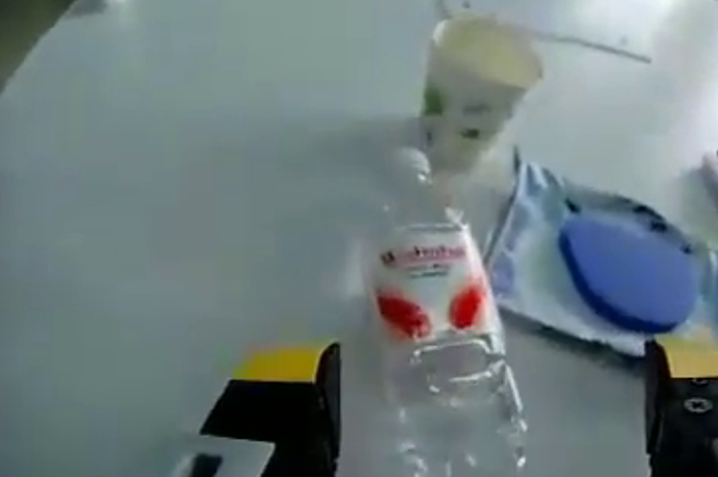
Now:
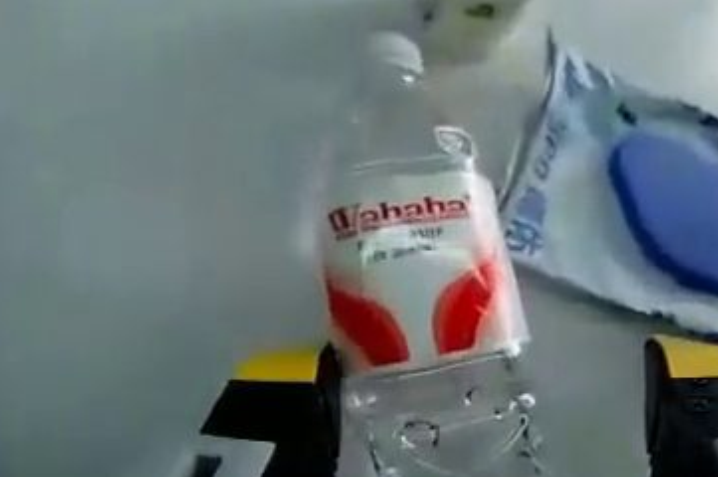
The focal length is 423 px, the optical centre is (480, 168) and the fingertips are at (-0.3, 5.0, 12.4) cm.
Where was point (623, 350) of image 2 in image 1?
[574, 370]
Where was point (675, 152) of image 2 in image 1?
[611, 231]
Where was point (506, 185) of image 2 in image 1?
[485, 252]
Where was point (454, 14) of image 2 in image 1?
[450, 135]
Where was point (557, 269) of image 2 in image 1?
[522, 310]
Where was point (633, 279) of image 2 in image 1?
[579, 320]
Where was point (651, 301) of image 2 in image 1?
[594, 334]
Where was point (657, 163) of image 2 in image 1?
[597, 240]
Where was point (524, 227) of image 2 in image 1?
[497, 280]
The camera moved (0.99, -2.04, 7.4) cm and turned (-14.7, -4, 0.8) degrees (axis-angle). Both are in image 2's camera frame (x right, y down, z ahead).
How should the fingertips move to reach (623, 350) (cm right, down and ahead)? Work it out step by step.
Same point in image 1: (574, 370)
Lens distortion: large, but it mostly cancels out here
Corrected for the turn = (574, 370) rotated by (14.7, 4, -0.8) degrees = (598, 250)
Parallax in y = 250 - 350 = -100 px
Pixels from centre = 250 - 168 = 82 px
Depth = (focal length * move down - pixels from centre * move ahead) / parallax = (423 * (-2.04) - 82 * 7.4) / (-100) = (-862.92 - 606.8) / (-100) = -1469.72 / (-100) = 14.7 cm
Right of the camera ≈ 5.6 cm
Down from the camera ≈ 7.1 cm
Offset = (right, down, depth) - fingertips = (5.6, 7.1, 14.7) - (-0.3, 5.0, 12.4) = (5.9, 2.1, 2.3) cm
Would closing now pinch that exact spot? no
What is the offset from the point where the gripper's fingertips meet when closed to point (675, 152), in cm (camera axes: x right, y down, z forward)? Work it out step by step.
Same point in image 1: (611, 231)
Lens distortion: too large to triangulate
Depth ≈ 19.7 cm
Right of the camera ≈ 9.8 cm
Down from the camera ≈ -0.8 cm
Offset = (right, down, depth) - fingertips = (9.8, -0.8, 19.7) - (-0.3, 5.0, 12.4) = (10.1, -5.8, 7.3) cm
Would closing now pinch that exact spot? no
